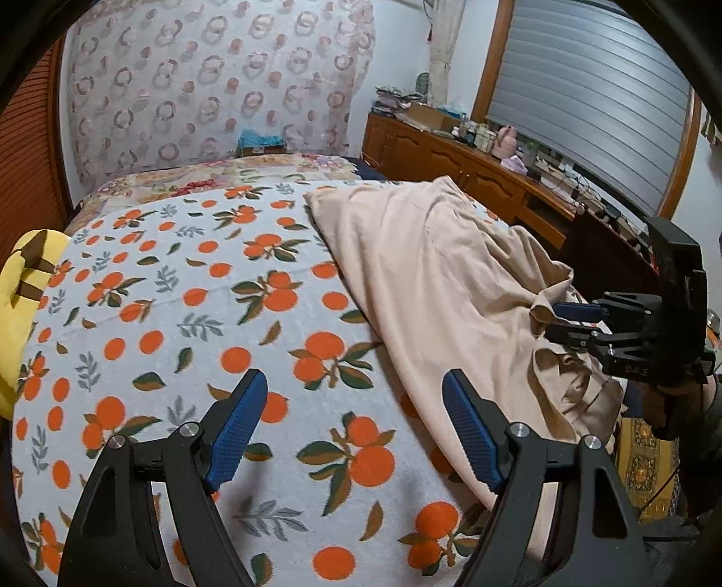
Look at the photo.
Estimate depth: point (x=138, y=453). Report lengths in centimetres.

Around 5.7 cm

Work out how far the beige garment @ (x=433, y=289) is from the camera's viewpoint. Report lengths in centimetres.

Around 23.3 cm

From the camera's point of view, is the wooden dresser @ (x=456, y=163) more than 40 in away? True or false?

True

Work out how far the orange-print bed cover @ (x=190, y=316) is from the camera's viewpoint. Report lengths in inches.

Around 7.4 in

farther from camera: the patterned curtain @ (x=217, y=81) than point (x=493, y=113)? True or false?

False

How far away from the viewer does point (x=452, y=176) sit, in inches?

Around 57.6 in

